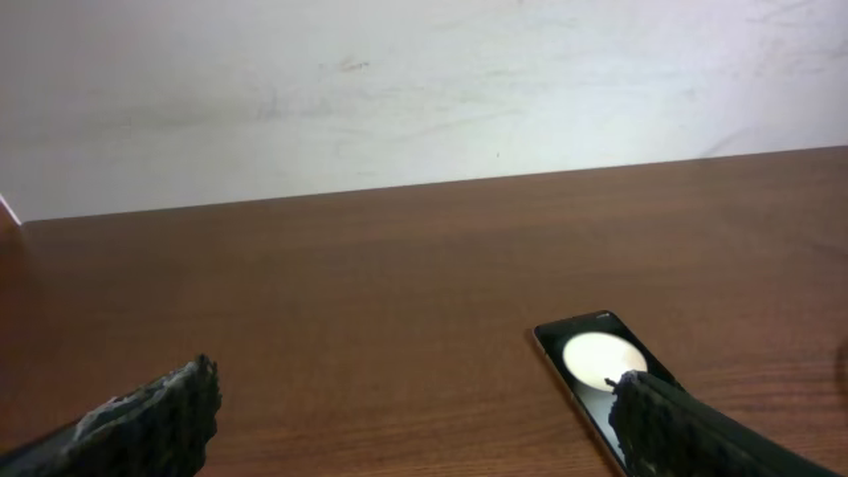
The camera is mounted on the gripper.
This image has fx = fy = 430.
**Question:** is the phone at (x=592, y=402) left of the jaws
Answer yes or no.
**Answer:** No

**Question:** Determine if the end effector, advanced 0.2 metres along its pointing direction, would still be short of the phone at (x=592, y=402). Answer yes or no.
**Answer:** No

**Question:** Based on the wrist camera, what up or down move of the end effector aligns it with the phone at (x=592, y=402)? Use a full sentence.
**Answer:** The vertical component of the phone at (x=592, y=402)'s offset from the gripper axis, in the wrist image, is 0.150 metres down.

